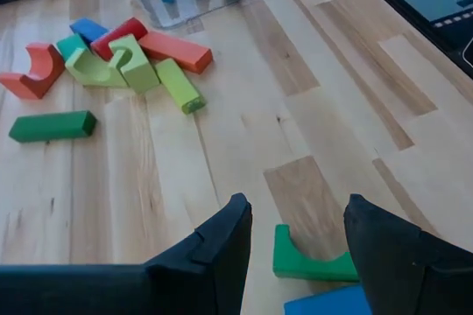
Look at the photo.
**If the photo is trimmed a little at a time from the top, which of the blue block located at x=342, y=301 or the green block located at x=70, y=125 gets cut off first?
[1] the green block [2] the blue block**
[1] the green block

**If this shot were printed on clear film and looked at from the back, would the green block located at x=70, y=125 appear on the right or left of the blue block located at x=342, y=301?
[1] right [2] left**
[1] right

**In a coordinate system for this image where y increases upward, would the blue block located at x=342, y=301 get a higher y value than the green block located at x=70, y=125?
[1] no [2] yes**
[1] no

**Would cropping away the right half of the photo leave the green block located at x=70, y=125 in it?
[1] no [2] yes**
[2] yes

**Would the claim 'the blue block located at x=342, y=301 sits to the left of the red block located at x=29, y=86 from the camera's view' be accurate?
[1] yes [2] no**
[2] no

**Scanning this image left to right, as in English, would you reach the red block located at x=29, y=86 after or before the centre?
[1] after [2] before**
[2] before

